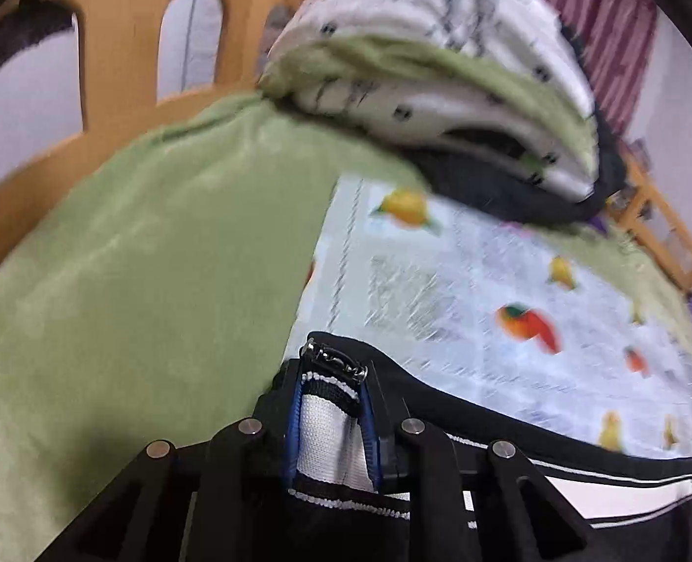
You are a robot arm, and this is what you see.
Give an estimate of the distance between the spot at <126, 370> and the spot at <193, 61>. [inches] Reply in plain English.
Going straight from the spot at <126, 370> to the spot at <193, 61> covers 16.6 inches.
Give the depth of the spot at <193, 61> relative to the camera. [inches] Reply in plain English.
Measured from the camera, the spot at <193, 61> is 12.2 inches away.
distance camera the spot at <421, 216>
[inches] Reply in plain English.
As far as I can tell, the spot at <421, 216> is 12.6 inches from the camera.
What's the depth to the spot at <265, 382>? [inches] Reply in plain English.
From where the picture was taken, the spot at <265, 382> is about 6.1 inches away.
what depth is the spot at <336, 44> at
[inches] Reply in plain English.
From where the picture was taken, the spot at <336, 44> is about 13.9 inches away.
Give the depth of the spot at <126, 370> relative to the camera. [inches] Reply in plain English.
The range from the camera to the spot at <126, 370> is 5.1 inches.
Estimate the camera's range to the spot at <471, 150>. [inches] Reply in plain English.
The camera is separated from the spot at <471, 150> by 15.7 inches.
